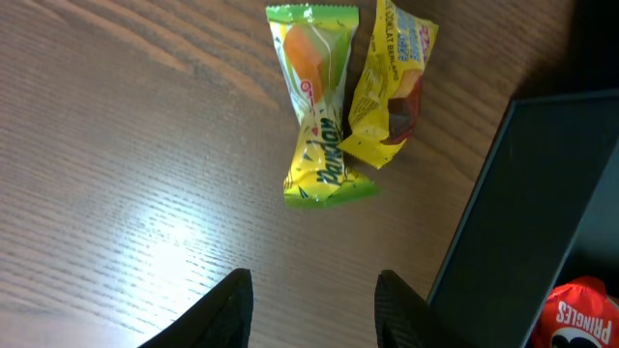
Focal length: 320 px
> Is the gripper to the left or right of the yellow packet at (x=392, y=82) in the image?
Left.
> Retreating from the yellow packet at (x=392, y=82): gripper down or up in the image?
Down.
